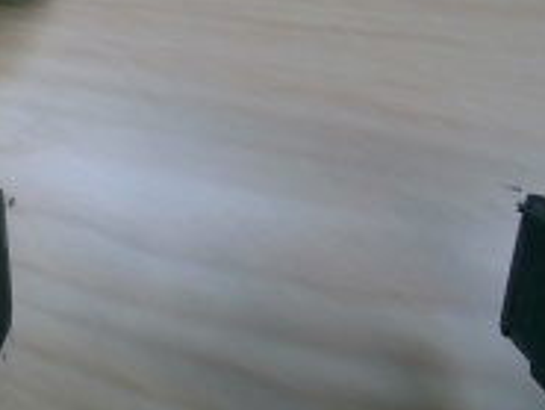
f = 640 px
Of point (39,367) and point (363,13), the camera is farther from point (363,13).
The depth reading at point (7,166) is fifteen centimetres.
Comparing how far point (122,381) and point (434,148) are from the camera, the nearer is point (122,381).
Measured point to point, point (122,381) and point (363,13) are eleven centimetres apart.
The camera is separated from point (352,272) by fourteen centimetres.
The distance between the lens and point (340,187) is fourteen centimetres.
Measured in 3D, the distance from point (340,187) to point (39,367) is seven centimetres.
